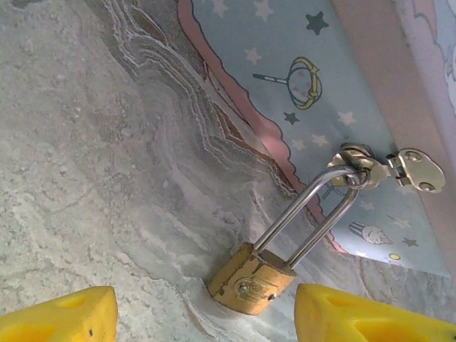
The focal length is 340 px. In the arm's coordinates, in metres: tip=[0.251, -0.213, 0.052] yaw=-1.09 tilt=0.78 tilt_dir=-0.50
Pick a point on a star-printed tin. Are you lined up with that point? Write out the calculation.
Star-printed tin: pixel (265, 44)
Spot straight below the gripper: (135, 269)
Error right in the image ~ 0.030 m
Error up in the image ~ 0.077 m
Image right, in the arm's axes = (cos(yaw), sin(yaw)) = (cos(-1.09), sin(-1.09)) = (0.462, -0.887)
Image up, in the arm's axes = (-sin(yaw), cos(yaw)) = (0.887, 0.462)
Move = error right * image right + error up * image up = 0.030 * (0.462, -0.887) + 0.077 * (0.887, 0.462) = (0.082, 0.009) m
Goal = tip + move = (0.251, -0.213) + (0.082, 0.009) = (0.333, -0.204) m
Length of the move = sqrt(0.082**2 + 0.009**2) = 0.082 m
Lined up (within 0.02 m)? 0.082 >= 0.02, so no
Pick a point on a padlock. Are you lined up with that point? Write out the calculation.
Padlock: pixel (252, 282)
Spot straight below the gripper: (135, 269)
Error right in the image ~ 0.040 m
Error up in the image ~ -0.008 m
Image right, in the arm's axes = (cos(yaw), sin(yaw)) = (cos(-1.09), sin(-1.09)) = (0.462, -0.887)
Image up, in the arm's axes = (-sin(yaw), cos(yaw)) = (0.887, 0.462)
Move = error right * image right + error up * image up = 0.040 * (0.462, -0.887) + (-0.008) * (0.887, 0.462) = (0.011, -0.039) m
Goal = tip + move = (0.251, -0.213) + (0.011, -0.039) = (0.262, -0.252) m
Length of the move = sqrt(0.011**2 + (-0.039)**2) = 0.041 m
Lined up (within 0.02 m)? 0.041 >= 0.02, so no
